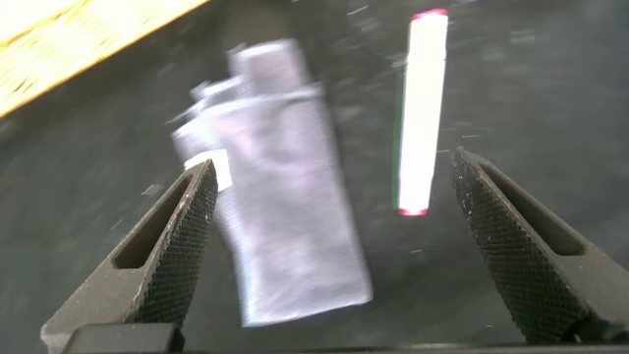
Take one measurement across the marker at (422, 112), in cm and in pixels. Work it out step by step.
Real span ≈ 3.2 cm
Edge pixels: (401, 110), (441, 114)
Span in pixels = √((441 - 401)² + (114 - 110)²) = 40 px
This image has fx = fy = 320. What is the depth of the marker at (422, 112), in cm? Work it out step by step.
Depth = focal length × real span / span in pixels = 320 × 3.2 / 40 = 25.6 cm
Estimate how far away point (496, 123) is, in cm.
25.3
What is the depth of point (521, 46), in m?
0.25
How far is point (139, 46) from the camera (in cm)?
23.2
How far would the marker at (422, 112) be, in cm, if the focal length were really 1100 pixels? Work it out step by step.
Depth = focal length × real span / span in pixels = 1100 × 3.2 / 40 = 88.0 cm
